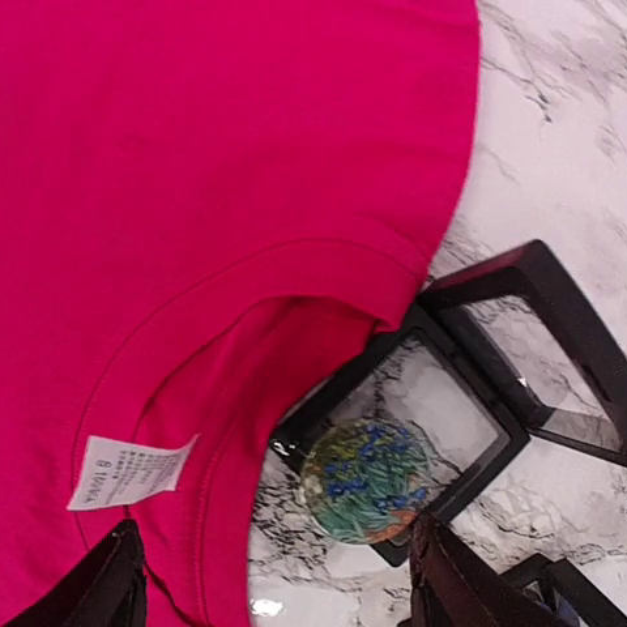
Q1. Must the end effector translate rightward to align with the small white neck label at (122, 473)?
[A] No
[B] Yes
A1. A

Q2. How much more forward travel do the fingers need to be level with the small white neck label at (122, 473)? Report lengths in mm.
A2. 20 millimeters.

